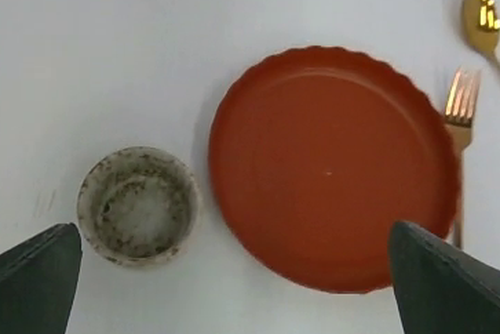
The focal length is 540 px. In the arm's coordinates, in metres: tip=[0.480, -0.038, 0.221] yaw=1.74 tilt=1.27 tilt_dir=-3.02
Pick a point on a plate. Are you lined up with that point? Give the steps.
Plate: at (329, 149)
Spot straight below the gripper: (189, 321)
Offset right in the image ≈ 0.095 m
Offset up in the image ≈ 0.118 m
Image right, in the arm's axes = (cos(yaw), sin(yaw)) = (cos(1.74), sin(1.74)) = (-0.168, 0.986)
Image up, in the arm's axes = (-sin(yaw), cos(yaw)) = (-0.986, -0.168)
Move = offset right * image right + offset up * image up = 0.095 * (-0.168, 0.986) + 0.118 * (-0.986, -0.168) = (-0.132, 0.074) m
Goal = tip + move = (0.480, -0.038) + (-0.132, 0.074) = (0.348, 0.036) m
Length of the move = sqrt((-0.132)^2 + 0.074^2) = 0.151 m
Lined up (within 0.02 m)? 0.151 >= 0.02, so no
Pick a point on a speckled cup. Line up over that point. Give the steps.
Speckled cup: at (141, 195)
Spot straight below the gripper: (189, 321)
Offset right in the image ≈ -0.034 m
Offset up in the image ≈ 0.078 m
Image right, in the arm's axes = (cos(yaw), sin(yaw)) = (cos(1.74), sin(1.74)) = (-0.168, 0.986)
Image up, in the arm's axes = (-sin(yaw), cos(yaw)) = (-0.986, -0.168)
Move = offset right * image right + offset up * image up = -0.034 * (-0.168, 0.986) + 0.078 * (-0.986, -0.168) = (-0.071, -0.047) m
Goal = tip + move = (0.480, -0.038) + (-0.071, -0.047) = (0.409, -0.085) m
Length of the move = sqrt((-0.071)^2 + (-0.047)^2) = 0.085 m
Lined up already (within 0.02 m)? 0.085 >= 0.02, so no
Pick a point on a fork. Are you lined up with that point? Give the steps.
Fork: at (459, 115)
Spot straight below the gripper: (189, 321)
Offset right in the image ≈ 0.197 m
Offset up in the image ≈ 0.151 m
Image right, in the arm's axes = (cos(yaw), sin(yaw)) = (cos(1.74), sin(1.74)) = (-0.168, 0.986)
Image up, in the arm's axes = (-sin(yaw), cos(yaw)) = (-0.986, -0.168)
Move = offset right * image right + offset up * image up = 0.197 * (-0.168, 0.986) + 0.151 * (-0.986, -0.168) = (-0.182, 0.169) m
Goal = tip + move = (0.480, -0.038) + (-0.182, 0.169) = (0.298, 0.131) m
Length of the move = sqrt((-0.182)^2 + 0.169^2) = 0.248 m
Lined up (within 0.02 m)? 0.248 >= 0.02, so no
